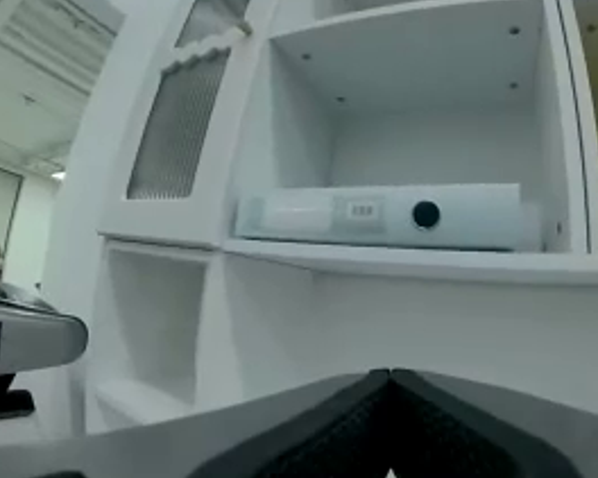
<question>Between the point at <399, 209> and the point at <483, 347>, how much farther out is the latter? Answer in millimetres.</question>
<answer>~155 millimetres</answer>
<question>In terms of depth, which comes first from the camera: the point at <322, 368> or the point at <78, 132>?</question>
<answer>the point at <322, 368></answer>
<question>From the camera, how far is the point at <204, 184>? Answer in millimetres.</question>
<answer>~469 millimetres</answer>
